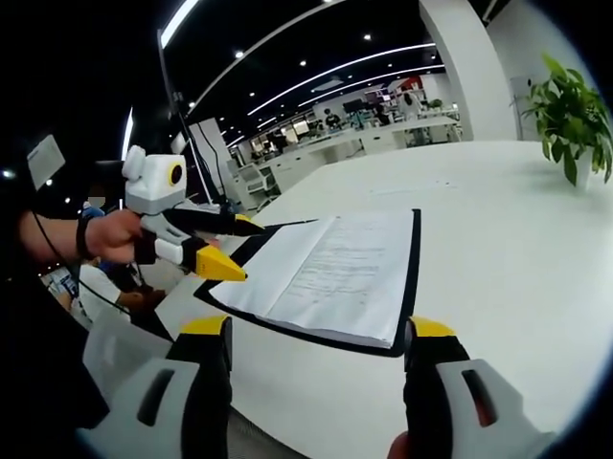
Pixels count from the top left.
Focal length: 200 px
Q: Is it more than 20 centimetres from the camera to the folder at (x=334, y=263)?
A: yep
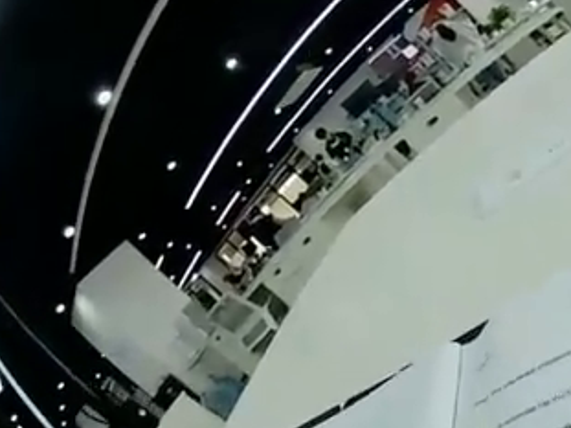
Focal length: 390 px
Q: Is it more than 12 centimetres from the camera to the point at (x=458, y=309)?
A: yep
